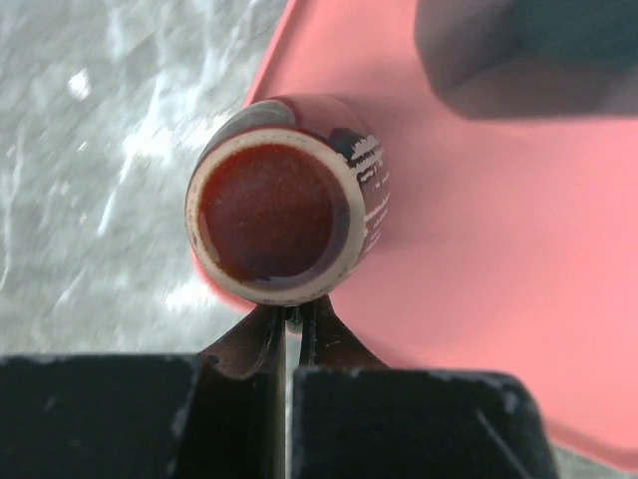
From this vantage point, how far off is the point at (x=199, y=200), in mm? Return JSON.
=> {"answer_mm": 88}
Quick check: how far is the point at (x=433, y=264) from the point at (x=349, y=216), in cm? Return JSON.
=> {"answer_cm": 12}
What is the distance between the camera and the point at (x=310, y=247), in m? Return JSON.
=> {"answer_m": 0.09}
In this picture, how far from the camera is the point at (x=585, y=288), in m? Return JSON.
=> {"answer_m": 0.20}
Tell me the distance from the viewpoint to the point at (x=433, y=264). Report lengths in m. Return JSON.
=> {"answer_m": 0.20}
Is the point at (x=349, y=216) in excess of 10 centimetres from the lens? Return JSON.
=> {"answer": false}
